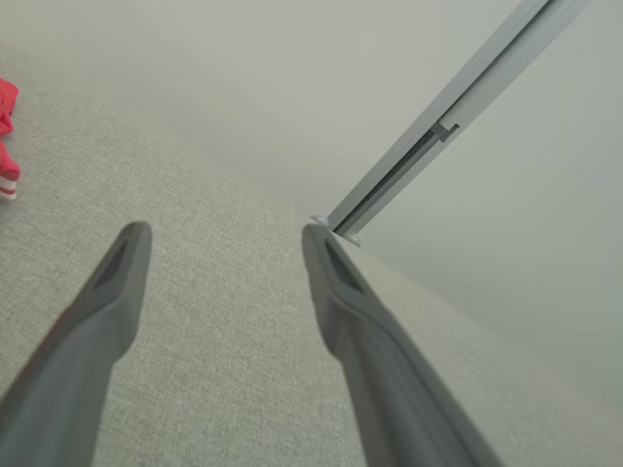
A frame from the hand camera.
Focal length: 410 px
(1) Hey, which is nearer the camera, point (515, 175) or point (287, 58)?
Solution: point (287, 58)
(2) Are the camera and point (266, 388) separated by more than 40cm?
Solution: no
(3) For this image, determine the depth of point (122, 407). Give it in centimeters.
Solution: 17.9cm
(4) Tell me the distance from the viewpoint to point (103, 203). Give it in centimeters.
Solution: 25.7cm
